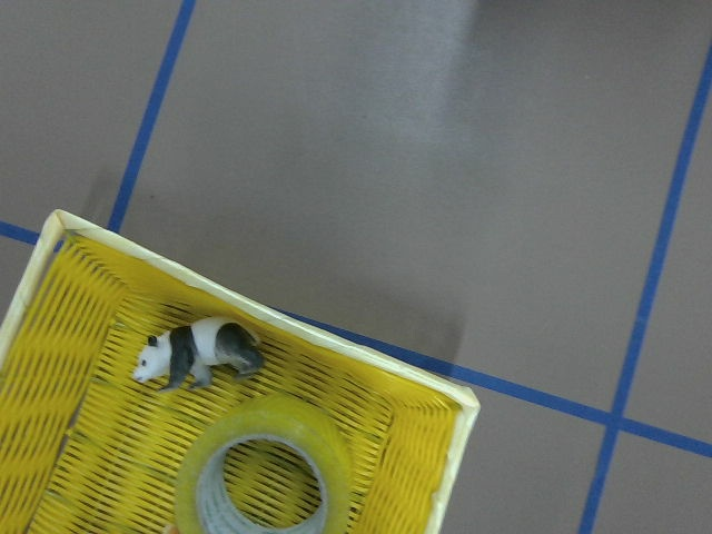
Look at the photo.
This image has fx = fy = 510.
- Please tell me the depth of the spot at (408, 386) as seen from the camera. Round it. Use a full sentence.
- The distance from the camera to the spot at (408, 386) is 32 cm.
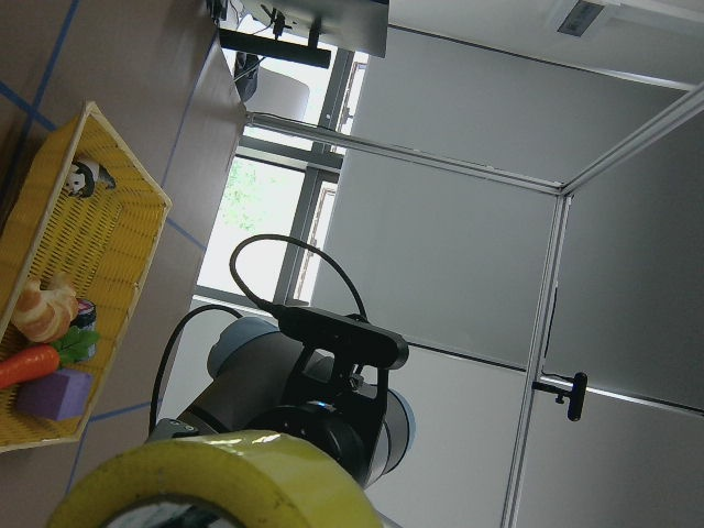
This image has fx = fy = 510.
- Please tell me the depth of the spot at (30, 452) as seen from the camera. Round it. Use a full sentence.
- The distance from the camera to the spot at (30, 452) is 74 cm.
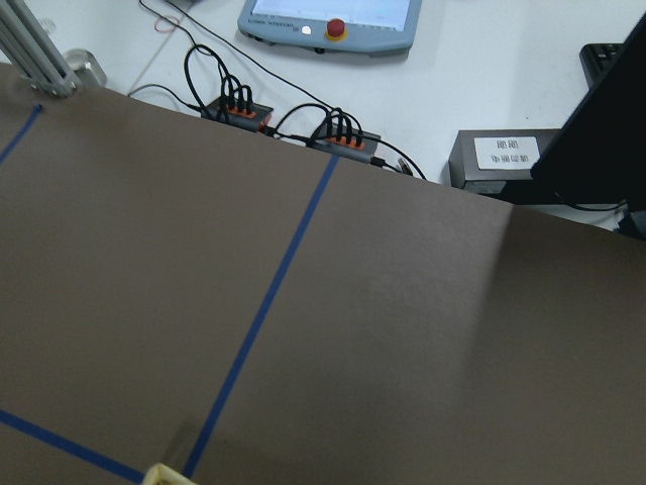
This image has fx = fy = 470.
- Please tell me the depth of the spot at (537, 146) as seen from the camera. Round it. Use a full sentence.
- The distance from the camera to the spot at (537, 146) is 54 cm.
